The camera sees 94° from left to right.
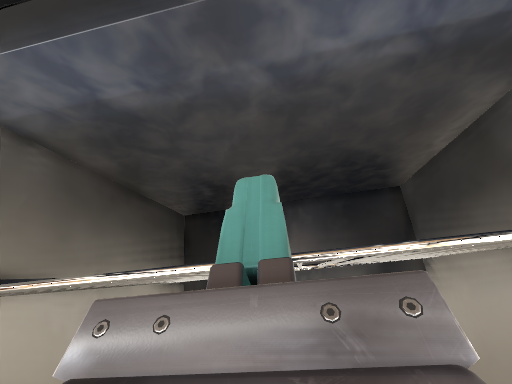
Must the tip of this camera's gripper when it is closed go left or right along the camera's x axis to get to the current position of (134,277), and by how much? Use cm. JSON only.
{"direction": "left", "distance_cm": 7.3}

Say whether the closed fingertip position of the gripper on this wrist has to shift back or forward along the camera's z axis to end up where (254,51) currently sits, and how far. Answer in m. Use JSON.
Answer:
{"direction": "forward", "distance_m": 0.085}

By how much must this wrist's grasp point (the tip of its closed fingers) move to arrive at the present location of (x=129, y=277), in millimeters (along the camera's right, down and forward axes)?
(-76, 43, 6)

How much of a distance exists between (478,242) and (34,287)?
0.245 metres

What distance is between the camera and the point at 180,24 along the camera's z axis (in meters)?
0.188

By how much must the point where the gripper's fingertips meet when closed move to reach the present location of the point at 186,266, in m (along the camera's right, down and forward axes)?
(-0.042, 0.035, 0.003)

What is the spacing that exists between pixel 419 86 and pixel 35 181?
1.604 ft

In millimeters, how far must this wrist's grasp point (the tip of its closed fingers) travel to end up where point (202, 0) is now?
157

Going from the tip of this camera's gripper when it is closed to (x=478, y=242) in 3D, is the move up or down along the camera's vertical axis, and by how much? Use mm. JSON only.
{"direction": "down", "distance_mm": 18}

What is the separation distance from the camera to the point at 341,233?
625 millimetres

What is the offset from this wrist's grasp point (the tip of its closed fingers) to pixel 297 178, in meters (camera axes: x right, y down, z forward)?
(0.087, -0.035, 0.387)

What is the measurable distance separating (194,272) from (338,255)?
0.078 m

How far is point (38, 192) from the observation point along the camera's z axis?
0.310 meters

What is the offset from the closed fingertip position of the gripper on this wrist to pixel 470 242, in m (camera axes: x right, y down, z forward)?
(0.099, 0.018, -0.018)

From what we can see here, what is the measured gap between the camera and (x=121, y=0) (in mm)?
190

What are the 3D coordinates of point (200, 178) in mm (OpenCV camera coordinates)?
(-109, -27, 472)

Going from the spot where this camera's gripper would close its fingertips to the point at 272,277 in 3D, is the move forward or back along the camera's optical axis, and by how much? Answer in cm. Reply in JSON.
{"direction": "back", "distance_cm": 5.9}

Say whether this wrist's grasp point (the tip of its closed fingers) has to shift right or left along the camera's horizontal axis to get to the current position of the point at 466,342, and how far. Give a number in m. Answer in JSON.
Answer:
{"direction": "right", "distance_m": 0.039}

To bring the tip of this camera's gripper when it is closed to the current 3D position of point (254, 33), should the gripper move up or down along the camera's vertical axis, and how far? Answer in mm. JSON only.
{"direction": "up", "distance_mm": 139}

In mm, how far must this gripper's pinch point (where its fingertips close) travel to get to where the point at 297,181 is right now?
415
